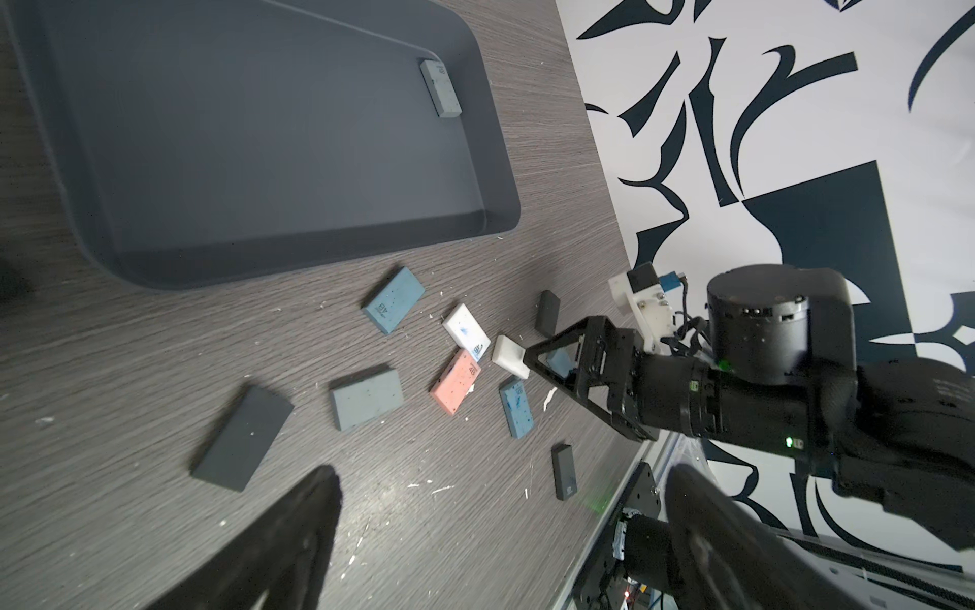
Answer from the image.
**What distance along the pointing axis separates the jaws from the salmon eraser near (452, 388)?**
approximately 0.152 m

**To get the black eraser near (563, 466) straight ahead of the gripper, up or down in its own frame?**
down

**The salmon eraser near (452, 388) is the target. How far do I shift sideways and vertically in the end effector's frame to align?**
left by 0.036 m, then down by 0.101 m

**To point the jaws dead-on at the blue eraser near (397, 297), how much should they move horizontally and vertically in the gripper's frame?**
left by 0.074 m, then down by 0.030 m

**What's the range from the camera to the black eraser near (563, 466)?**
approximately 0.362 m

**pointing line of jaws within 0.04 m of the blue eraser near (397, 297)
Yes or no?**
no

